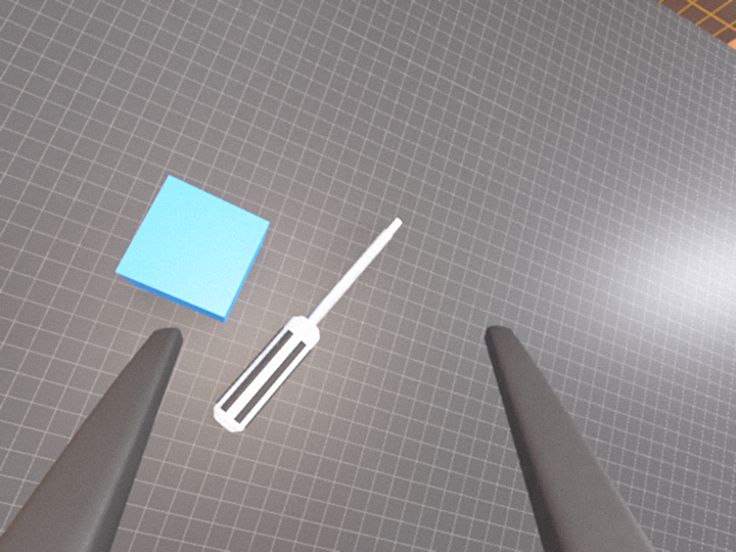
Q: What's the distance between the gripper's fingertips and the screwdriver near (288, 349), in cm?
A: ~9.6 cm
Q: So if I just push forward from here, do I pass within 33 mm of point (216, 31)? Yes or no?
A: no
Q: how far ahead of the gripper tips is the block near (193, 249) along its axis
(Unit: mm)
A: ~64 mm
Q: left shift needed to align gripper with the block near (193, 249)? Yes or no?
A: yes
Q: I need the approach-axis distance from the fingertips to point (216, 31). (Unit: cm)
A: ~19.6 cm
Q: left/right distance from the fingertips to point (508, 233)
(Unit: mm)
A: right: 104 mm
